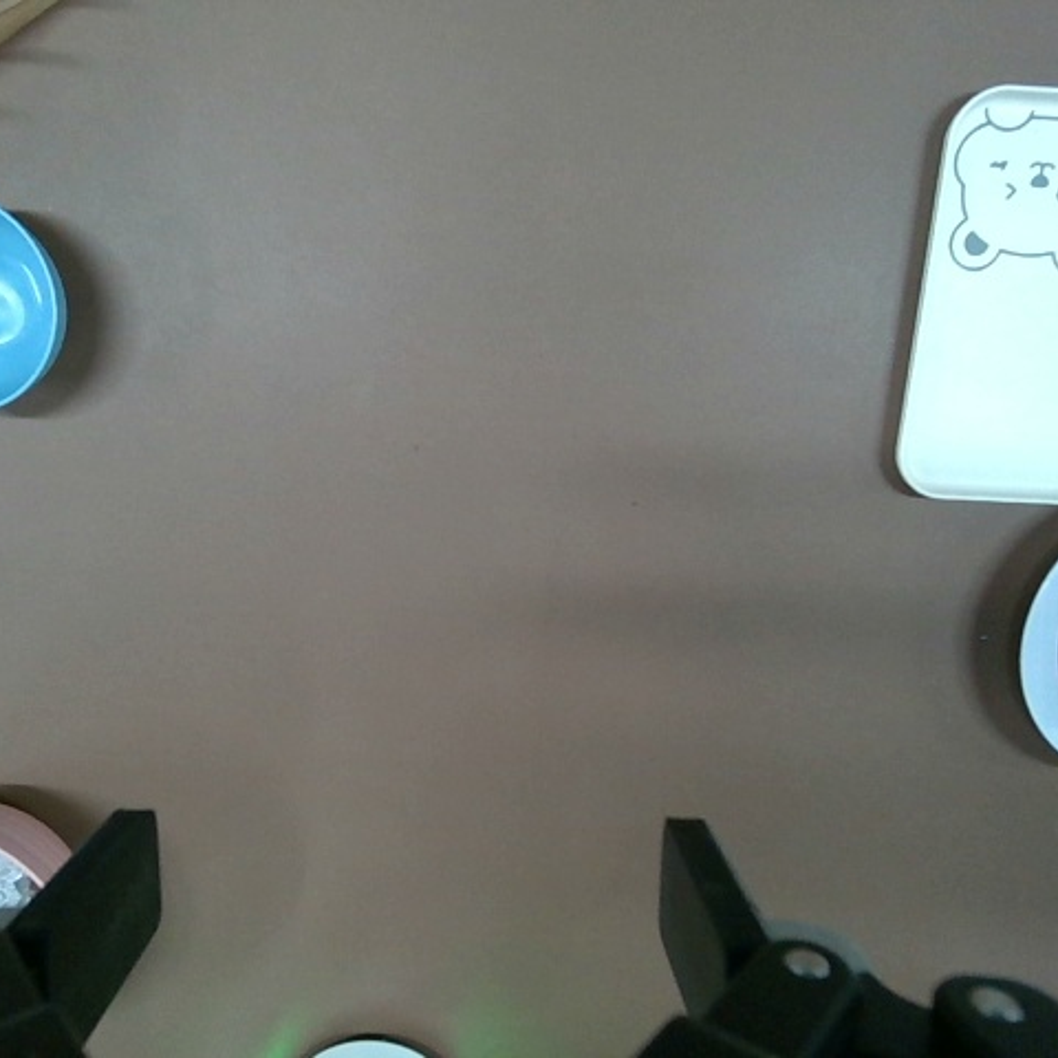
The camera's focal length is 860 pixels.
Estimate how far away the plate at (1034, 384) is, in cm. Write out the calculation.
True span: about 27.0 cm
Opposite edges: (1030, 87), (1030, 501)
Span in pixels = 501 - 87 = 414 px
Depth = focal length * true span / span in pixels = 860 * 27.0 / 414 = 56.1 cm
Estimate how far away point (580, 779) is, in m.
0.638
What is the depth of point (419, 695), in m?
0.625
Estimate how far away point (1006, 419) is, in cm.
58.5
